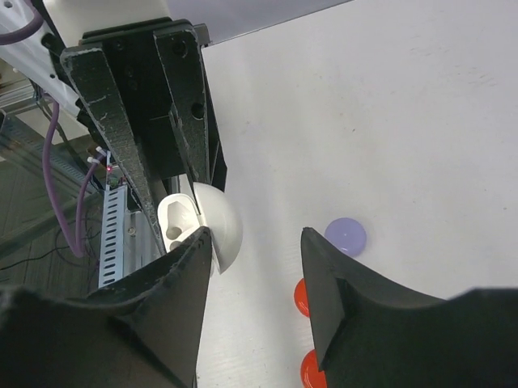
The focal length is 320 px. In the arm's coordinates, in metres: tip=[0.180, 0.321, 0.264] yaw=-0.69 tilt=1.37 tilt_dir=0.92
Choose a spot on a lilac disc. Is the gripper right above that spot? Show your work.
Lilac disc: at (346, 234)
Going straight down, the gripper lands at: (302, 310)
Gap right in the picture: about 0.058 m
Gap up in the picture: about 0.083 m
Picture right, in the arm's axes = (cos(yaw), sin(yaw)) = (cos(-0.69), sin(-0.69)) = (0.771, -0.637)
Picture up, in the arm's axes = (-sin(yaw), cos(yaw)) = (0.637, 0.771)
Move = gap right * picture right + gap up * picture up = 0.058 * (0.771, -0.637) + 0.083 * (0.637, 0.771) = (0.098, 0.027) m
Target = tip + move = (0.180, 0.321) + (0.098, 0.027) = (0.278, 0.348) m
Length of the move = sqrt(0.098^2 + 0.027^2) = 0.102 m
Lined up (within 0.02 m)? 0.102 >= 0.02, so no
